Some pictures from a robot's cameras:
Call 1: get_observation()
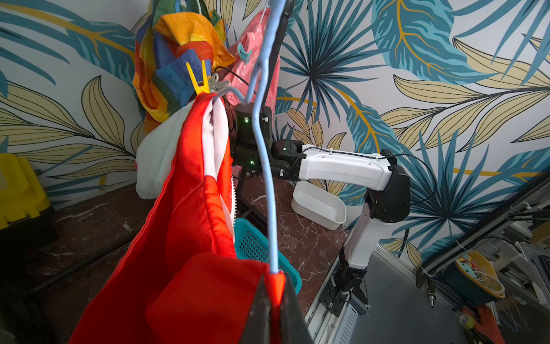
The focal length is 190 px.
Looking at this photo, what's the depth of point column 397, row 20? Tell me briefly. The camera is 23.3 inches from point column 397, row 20.
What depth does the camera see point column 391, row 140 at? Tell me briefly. It's 27.8 inches away.
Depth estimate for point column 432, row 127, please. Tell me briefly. About 24.5 inches from the camera.
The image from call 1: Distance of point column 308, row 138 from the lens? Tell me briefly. Somewhere near 36.0 inches.
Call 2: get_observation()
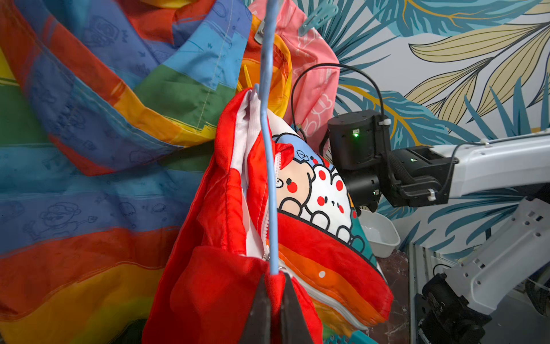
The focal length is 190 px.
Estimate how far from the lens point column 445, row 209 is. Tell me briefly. Depth: 24.1 inches.
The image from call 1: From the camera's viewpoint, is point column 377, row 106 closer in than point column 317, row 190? Yes
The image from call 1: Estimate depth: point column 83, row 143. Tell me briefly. 22.5 inches.
